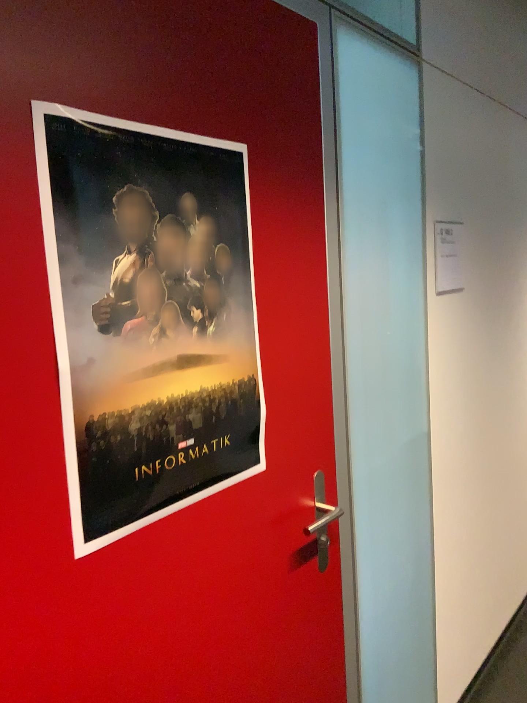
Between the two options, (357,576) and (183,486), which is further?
(357,576)

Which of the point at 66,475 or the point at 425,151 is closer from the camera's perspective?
the point at 66,475

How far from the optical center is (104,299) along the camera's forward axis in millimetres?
843

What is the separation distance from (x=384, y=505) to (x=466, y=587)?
2.65 ft

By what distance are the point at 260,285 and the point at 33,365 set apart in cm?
49

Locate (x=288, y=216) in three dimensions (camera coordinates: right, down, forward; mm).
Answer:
(53, -260, 1203)

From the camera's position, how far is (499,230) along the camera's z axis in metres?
2.17

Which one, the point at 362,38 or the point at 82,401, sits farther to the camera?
the point at 362,38

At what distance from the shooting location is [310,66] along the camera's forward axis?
1246 millimetres

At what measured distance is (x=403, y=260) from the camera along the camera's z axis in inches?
64.6

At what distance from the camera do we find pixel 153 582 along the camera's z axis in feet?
3.12

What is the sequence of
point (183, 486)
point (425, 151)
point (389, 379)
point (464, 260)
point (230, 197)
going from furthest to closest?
1. point (464, 260)
2. point (425, 151)
3. point (389, 379)
4. point (230, 197)
5. point (183, 486)

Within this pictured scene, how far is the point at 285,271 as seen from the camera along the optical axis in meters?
1.20

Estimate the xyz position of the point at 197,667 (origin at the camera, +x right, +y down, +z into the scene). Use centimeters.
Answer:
(-11, 57, 104)

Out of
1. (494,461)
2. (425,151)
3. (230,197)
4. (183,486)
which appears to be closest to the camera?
(183,486)

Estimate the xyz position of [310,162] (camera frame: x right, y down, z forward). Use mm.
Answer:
(103, -391, 1262)

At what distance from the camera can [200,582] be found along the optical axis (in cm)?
103

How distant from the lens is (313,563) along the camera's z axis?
51.7 inches

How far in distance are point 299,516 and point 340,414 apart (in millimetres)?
260

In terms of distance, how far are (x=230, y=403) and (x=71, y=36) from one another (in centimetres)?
63

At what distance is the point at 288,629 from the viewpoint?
1.25 m

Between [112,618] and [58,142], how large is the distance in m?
0.69

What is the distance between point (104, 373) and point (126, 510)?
218 mm
